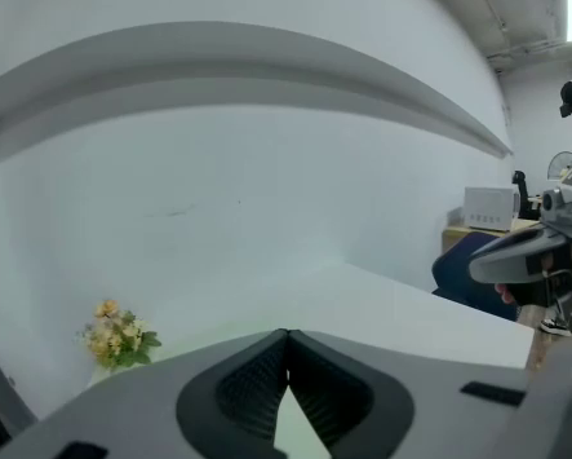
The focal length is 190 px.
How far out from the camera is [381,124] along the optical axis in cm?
74.6

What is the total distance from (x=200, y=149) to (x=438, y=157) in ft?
4.180

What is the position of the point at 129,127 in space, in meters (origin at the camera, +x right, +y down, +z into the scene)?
(-0.400, -0.269, 0.389)

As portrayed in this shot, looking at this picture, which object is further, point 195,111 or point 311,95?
point 311,95

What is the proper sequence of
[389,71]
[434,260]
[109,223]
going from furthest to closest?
[434,260], [389,71], [109,223]

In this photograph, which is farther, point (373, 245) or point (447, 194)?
point (447, 194)

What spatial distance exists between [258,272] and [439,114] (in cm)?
145.3

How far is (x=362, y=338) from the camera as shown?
1.089 feet

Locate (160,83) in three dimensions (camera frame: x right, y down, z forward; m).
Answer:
(-0.336, -0.402, 0.404)

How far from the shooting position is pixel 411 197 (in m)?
0.871

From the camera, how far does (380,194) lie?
768 mm

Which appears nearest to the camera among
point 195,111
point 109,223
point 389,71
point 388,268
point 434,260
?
point 109,223

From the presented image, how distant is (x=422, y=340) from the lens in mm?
287

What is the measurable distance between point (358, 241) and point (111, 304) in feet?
2.652

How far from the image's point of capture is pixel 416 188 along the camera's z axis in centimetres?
88.7

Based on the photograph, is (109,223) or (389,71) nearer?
(109,223)

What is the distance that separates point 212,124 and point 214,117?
0.024 m

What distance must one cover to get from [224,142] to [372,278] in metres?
0.583

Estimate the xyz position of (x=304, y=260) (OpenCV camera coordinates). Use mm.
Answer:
(61, 103, 642)

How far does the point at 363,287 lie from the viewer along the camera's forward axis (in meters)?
0.516

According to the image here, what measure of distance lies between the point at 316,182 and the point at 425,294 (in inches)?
17.94

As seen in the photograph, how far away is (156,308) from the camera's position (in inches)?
18.05

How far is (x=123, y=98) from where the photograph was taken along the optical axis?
0.368 m
